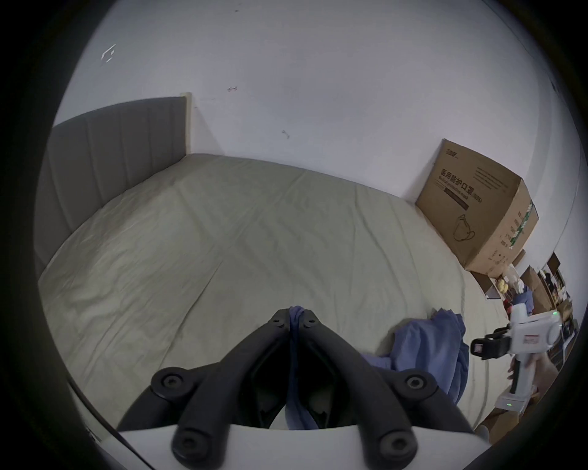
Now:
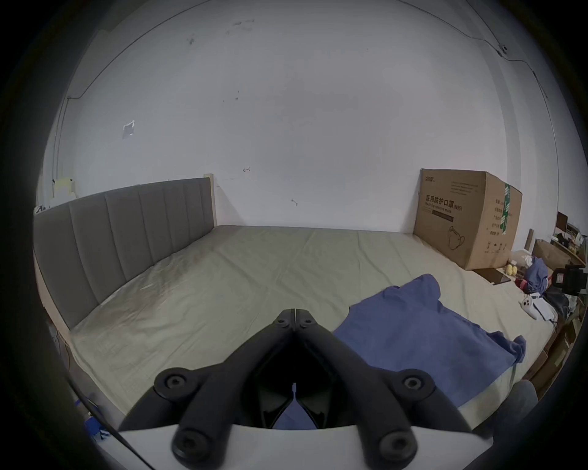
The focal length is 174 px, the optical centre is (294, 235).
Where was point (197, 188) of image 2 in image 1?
[167, 110]
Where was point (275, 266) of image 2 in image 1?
[243, 214]
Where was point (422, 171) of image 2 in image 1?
[444, 141]
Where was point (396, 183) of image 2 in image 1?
[412, 143]
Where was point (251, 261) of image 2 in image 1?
[213, 204]
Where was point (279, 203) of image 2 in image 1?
[267, 132]
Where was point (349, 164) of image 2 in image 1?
[363, 105]
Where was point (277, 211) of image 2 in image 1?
[262, 143]
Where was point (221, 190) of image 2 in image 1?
[199, 112]
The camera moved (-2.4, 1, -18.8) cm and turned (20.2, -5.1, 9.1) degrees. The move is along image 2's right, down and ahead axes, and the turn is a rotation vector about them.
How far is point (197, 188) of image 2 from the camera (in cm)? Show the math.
Same point in image 1: (167, 110)
Lens distortion: too large to triangulate
Estimated depth ≈ 94.0 cm
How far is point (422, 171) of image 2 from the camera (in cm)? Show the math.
Same point in image 1: (444, 141)
Lens distortion: too large to triangulate
Estimated depth ≈ 99.1 cm
